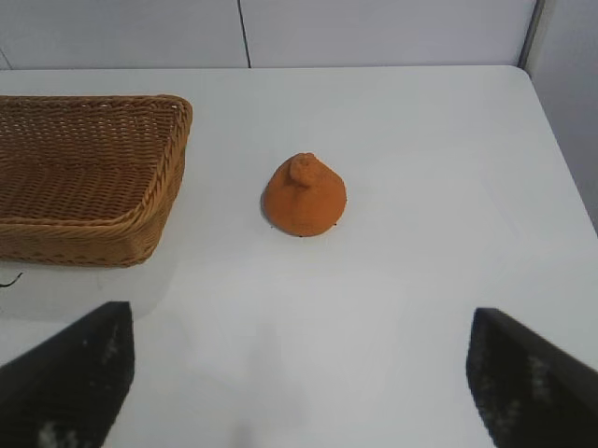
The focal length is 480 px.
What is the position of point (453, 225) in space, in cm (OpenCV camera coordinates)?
(14.8, 1.1, 46.9)

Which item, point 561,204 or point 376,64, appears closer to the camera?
point 561,204

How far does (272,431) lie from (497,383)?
27.0cm

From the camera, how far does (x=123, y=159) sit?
0.53m

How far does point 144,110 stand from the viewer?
0.50 meters

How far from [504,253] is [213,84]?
0.44 m

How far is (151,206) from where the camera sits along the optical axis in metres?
0.40

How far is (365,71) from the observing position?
67.4 cm

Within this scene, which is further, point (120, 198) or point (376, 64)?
point (376, 64)

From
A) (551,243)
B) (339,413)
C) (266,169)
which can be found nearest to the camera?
(339,413)

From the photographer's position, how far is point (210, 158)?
55.7cm

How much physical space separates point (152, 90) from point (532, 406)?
0.66 metres

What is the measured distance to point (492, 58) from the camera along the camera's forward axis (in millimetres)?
659

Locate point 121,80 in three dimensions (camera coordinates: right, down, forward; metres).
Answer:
(-0.255, -0.189, 0.685)

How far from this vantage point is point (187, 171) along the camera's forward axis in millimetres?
542

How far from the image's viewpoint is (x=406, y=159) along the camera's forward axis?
1.772 ft

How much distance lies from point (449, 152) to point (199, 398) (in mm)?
369

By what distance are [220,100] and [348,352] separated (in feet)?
1.29

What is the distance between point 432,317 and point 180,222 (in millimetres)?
259

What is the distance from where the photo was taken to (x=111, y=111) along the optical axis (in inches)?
19.72

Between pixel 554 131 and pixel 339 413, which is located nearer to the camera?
pixel 339 413

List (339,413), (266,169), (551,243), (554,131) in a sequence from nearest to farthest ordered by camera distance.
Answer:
(339,413), (551,243), (266,169), (554,131)

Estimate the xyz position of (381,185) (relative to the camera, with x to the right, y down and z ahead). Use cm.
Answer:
(8.5, -3.1, 51.2)
